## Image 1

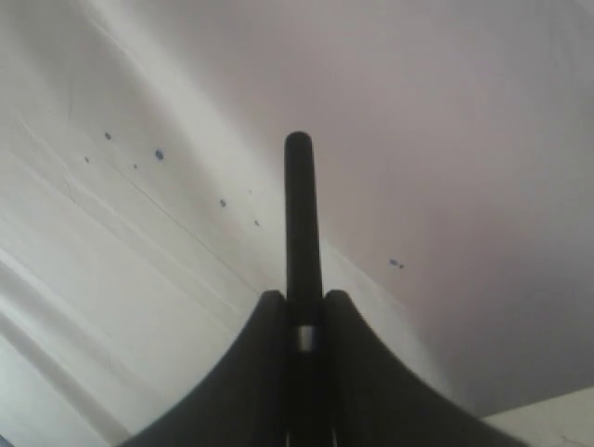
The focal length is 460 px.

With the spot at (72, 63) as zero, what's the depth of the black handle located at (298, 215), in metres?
-0.331 m.

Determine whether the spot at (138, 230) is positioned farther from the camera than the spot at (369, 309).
Yes.

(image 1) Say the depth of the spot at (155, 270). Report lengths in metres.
0.602 m.

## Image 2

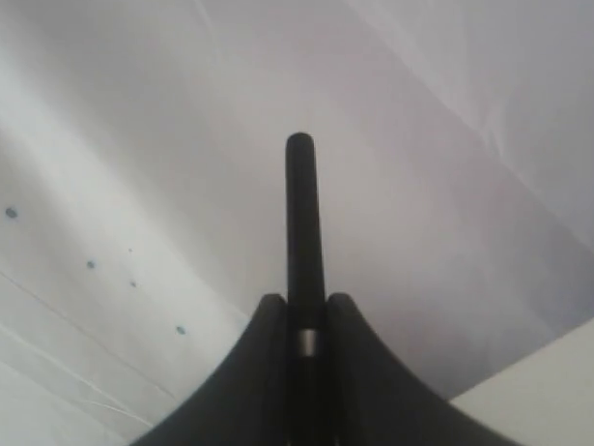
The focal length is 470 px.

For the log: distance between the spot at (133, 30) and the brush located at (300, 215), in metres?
0.267 m.

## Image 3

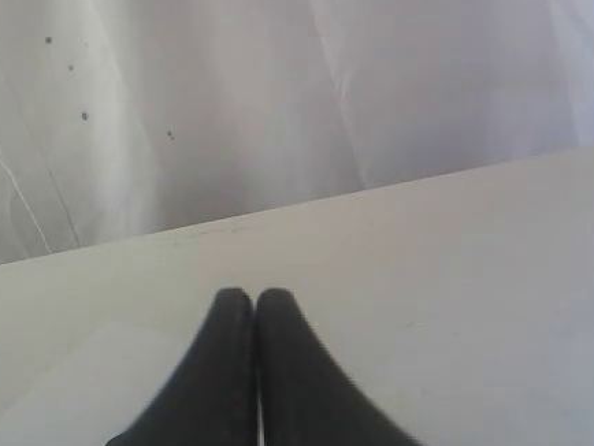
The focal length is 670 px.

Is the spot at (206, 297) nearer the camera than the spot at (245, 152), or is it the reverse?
The spot at (206, 297).

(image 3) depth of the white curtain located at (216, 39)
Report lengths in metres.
0.778 m.

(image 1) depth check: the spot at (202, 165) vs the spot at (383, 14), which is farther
The spot at (202, 165).

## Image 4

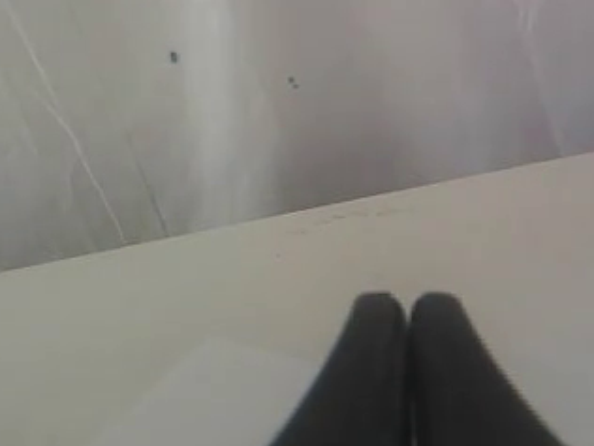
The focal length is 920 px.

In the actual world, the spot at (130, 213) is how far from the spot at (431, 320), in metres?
0.901 m.

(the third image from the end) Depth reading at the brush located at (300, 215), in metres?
0.124 m.

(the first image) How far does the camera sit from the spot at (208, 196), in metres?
0.476 m.

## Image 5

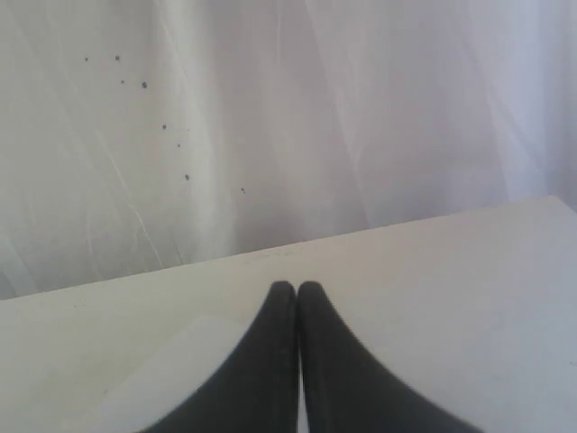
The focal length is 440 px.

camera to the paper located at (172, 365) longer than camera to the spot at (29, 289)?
No.

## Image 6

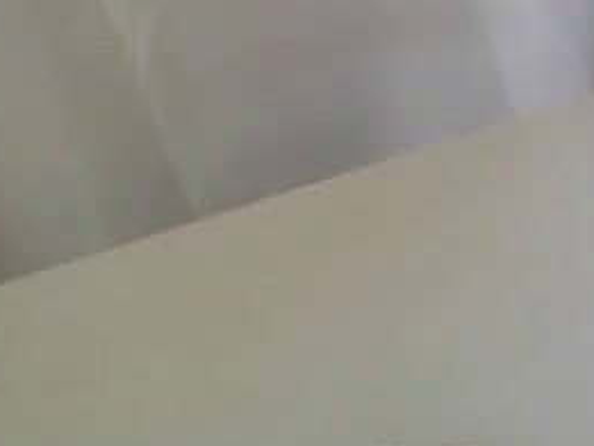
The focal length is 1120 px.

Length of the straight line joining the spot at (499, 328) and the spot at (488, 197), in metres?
0.158 m.

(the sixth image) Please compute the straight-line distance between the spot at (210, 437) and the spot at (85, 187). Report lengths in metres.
0.345 m.

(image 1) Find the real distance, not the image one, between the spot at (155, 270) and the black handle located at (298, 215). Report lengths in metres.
0.519 m.

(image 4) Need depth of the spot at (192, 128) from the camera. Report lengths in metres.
0.917 m.

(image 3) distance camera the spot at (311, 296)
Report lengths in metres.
0.632 m.

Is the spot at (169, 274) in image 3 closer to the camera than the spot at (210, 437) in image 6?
No.

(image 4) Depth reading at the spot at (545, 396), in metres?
0.525 m.

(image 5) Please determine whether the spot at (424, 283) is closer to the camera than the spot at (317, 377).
No.

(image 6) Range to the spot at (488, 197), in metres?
0.671 m.

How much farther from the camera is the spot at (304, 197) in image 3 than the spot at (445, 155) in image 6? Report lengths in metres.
0.120 m.

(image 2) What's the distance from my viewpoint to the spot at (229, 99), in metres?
0.345 m.

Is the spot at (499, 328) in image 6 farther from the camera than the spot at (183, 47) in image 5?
No.

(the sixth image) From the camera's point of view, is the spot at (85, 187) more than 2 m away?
No.

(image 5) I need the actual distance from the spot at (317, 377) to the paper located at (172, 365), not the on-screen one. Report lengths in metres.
0.567 m.

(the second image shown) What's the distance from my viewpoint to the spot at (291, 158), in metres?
0.139 m.

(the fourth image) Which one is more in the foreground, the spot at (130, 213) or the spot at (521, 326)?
The spot at (521, 326).

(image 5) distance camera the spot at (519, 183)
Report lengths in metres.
0.783 m.

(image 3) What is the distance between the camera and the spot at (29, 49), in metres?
0.811 m.

